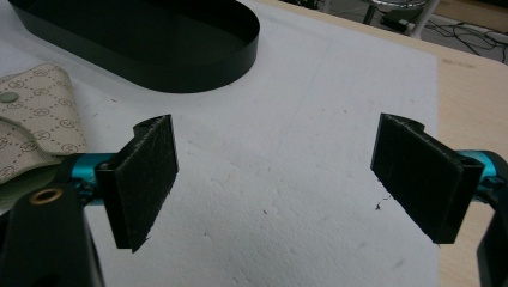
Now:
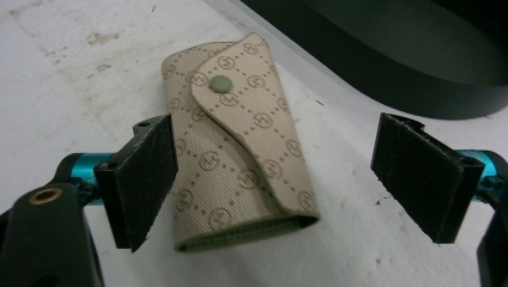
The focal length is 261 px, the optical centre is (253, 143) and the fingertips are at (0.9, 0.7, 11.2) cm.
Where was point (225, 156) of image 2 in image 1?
[12, 138]
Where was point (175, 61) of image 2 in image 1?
out of view
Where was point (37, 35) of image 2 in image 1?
out of view
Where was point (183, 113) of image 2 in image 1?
out of view
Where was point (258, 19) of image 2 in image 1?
[70, 56]
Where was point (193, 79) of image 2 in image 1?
out of view
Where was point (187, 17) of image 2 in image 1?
[4, 63]
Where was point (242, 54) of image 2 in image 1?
[31, 77]
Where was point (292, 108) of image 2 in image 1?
[92, 107]
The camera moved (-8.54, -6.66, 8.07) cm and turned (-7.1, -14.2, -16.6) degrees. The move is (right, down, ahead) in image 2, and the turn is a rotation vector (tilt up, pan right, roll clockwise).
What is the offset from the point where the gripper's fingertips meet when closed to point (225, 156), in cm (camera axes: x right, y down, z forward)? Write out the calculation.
Match in image 1: (12, 138)
Lens distortion: small
With the camera's turn undone = (12, 138) rotated by (7.1, 14.2, 16.6) degrees = (120, 58)
Parallax in x = 120 − 225 = -105 px
Pixels from centre = 120 − 253 = -133 px
Depth = (focal length × move right − pixels from centre × move ahead) / parallax = (261 × (-8.54) − (-133) × 8.07) / (-105) = (-2228.94 − (-1073.31)) / (-105) = -1155.63 / (-105) = 11.0 cm
Right of the camera = (x − centre x) × depth / focal length = (225 − 253) × 11.0 / 261 = -1.2 cm
Down from the camera = (y − centre y) × depth / focal length = (156 − 143) × 11.0 / 261 = 0.5 cm
From the fingertips = (right, down, depth) − fingertips = (-1.2, 0.5, 11.0) − (0.9, 0.7, 11.2) = (-2.1, -0.2, -0.2) cm
If I closed now, would that point be between the fingertips? maybe
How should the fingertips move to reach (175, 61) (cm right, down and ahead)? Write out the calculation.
Match in image 1: out of view, so can't triangulate
Depth ≈ 14.2 cm
Right of the camera = (x − centre x) × depth / focal length = (175 − 253) × 14.2 / 261 = -4.2 cm
Down from the camera = (y − centre y) × depth / focal length = (61 − 143) × 14.2 / 261 = -4.5 cm
From the fingertips = (right, down, depth) − fingertips = (-4.2, -4.5, 14.2) − (0.9, 0.7, 11.2) = (-5.1, -5.2, 3.0) cm
If I closed now, would that point be between the fingertips? no
